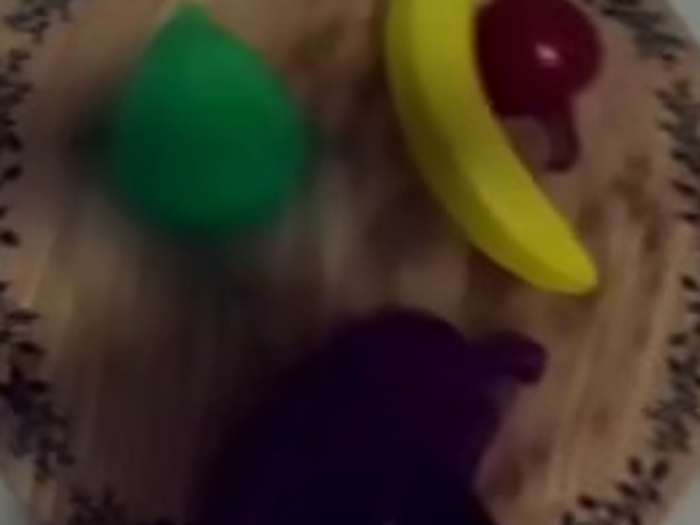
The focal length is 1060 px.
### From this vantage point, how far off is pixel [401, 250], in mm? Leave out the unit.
369

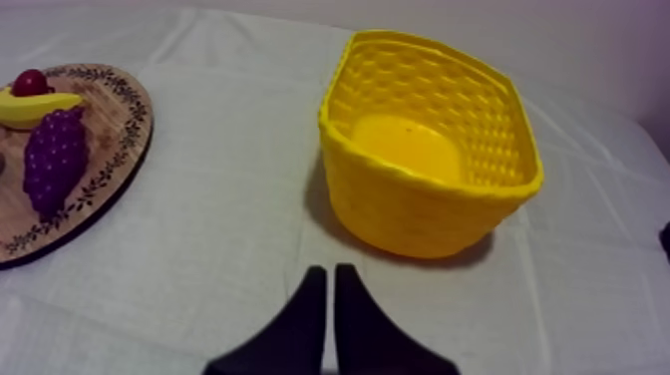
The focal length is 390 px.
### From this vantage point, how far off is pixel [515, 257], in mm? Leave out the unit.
344

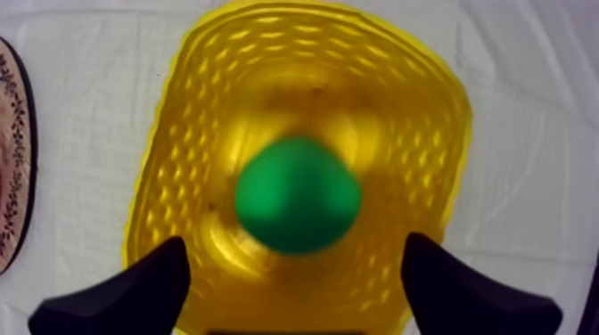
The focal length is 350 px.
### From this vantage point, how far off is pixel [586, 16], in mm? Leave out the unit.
293

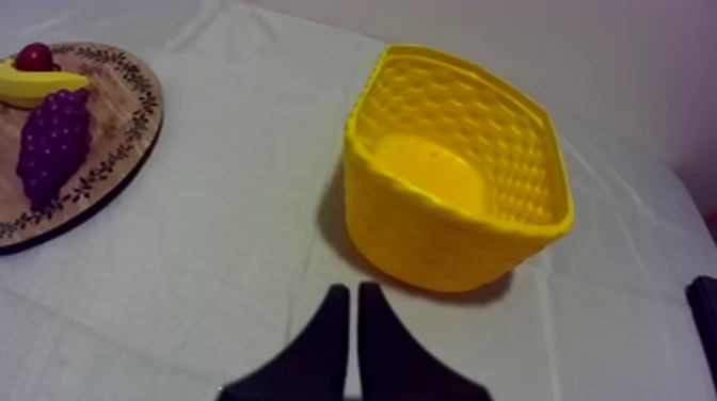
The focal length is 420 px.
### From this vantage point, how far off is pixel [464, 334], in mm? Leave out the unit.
305

